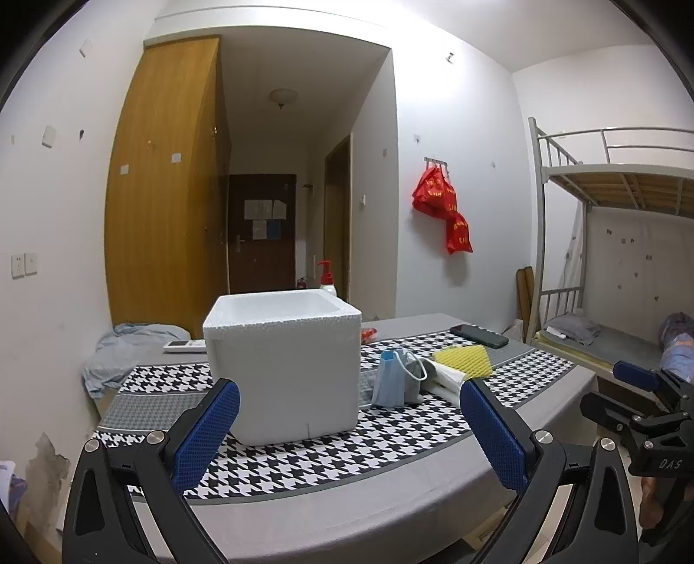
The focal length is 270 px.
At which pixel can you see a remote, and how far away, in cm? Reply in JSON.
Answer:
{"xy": [184, 345], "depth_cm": 54.8}

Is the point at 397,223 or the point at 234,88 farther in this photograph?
the point at 234,88

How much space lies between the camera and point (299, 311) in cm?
44.4

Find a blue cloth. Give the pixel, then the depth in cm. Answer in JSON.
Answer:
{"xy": [130, 352], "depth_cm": 97.0}

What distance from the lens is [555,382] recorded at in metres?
0.393

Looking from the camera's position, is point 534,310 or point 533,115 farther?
point 533,115

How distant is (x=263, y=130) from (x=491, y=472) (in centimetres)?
400.7

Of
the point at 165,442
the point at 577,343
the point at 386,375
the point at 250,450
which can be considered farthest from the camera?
the point at 577,343

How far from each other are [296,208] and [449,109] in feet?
9.211

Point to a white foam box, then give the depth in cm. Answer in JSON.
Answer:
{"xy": [284, 365], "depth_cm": 28.3}

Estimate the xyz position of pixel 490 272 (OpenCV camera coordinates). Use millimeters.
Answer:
(1176, -249, 2001)

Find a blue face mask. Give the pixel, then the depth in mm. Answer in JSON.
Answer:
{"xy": [393, 378], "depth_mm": 361}

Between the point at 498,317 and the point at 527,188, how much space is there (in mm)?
1335

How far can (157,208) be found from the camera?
1.163 meters

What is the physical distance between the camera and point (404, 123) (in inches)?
58.06

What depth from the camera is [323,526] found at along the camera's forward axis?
180 millimetres

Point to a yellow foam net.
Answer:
(464,358)

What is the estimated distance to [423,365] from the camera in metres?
0.403

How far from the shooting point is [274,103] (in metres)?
2.236

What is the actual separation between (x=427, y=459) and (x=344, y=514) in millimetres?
122

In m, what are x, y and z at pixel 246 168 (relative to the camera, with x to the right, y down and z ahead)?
(-1.560, -2.022, 3.472)

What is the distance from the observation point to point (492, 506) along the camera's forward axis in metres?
0.248
